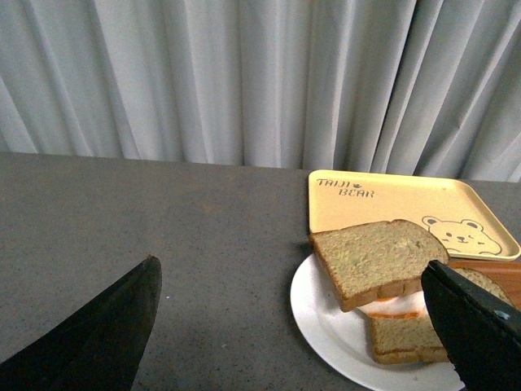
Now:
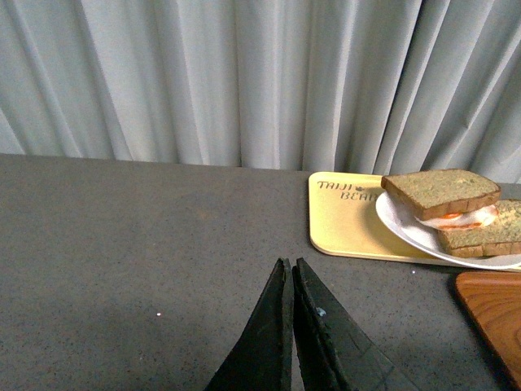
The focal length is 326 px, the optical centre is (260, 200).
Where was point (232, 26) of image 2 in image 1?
[236, 31]
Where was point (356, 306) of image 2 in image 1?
hidden
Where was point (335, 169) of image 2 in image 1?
[334, 167]
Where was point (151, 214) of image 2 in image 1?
[159, 208]
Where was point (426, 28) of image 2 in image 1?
[418, 33]
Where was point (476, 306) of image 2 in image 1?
hidden
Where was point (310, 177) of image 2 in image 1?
[310, 175]
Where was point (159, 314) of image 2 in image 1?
[168, 297]
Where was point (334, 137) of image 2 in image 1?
[333, 136]
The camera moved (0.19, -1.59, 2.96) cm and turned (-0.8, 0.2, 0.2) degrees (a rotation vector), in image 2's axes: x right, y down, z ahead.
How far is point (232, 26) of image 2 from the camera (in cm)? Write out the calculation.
Same point in image 1: (236, 31)
Lens distortion: small
Corrected for the turn = (236, 31) rotated by (0.8, -0.2, -0.2) degrees = (234, 25)
Shift in x = 234 - 232 = 2 px, too small to triangulate
Depth by eye ~ 54.6 cm
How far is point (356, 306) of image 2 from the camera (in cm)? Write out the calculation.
Same point in image 1: hidden, so can't triangulate
Depth by eye ~ 37.9 cm
